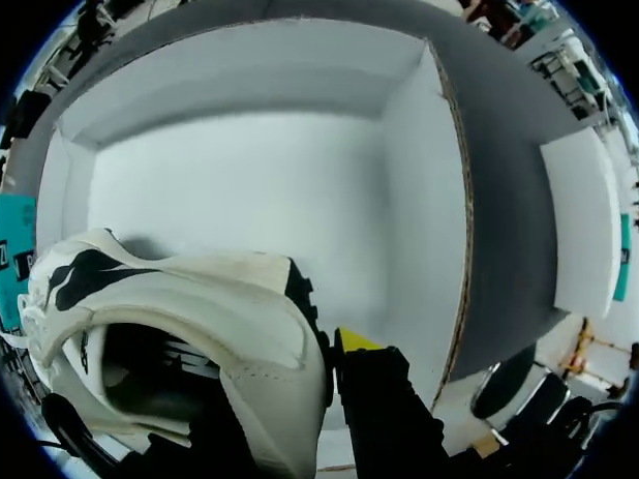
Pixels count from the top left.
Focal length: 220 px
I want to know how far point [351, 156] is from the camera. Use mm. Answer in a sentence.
Relative to the camera, point [351, 156] sits at a depth of 182mm.

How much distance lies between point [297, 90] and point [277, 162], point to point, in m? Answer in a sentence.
Point [297, 90] and point [277, 162] are 0.069m apart.

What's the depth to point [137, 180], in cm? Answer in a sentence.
Point [137, 180] appears at a camera distance of 16.8cm.

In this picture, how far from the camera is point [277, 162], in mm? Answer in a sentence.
Relative to the camera, point [277, 162] sits at a depth of 178mm.

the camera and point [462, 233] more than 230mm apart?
No.

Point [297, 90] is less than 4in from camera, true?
No.

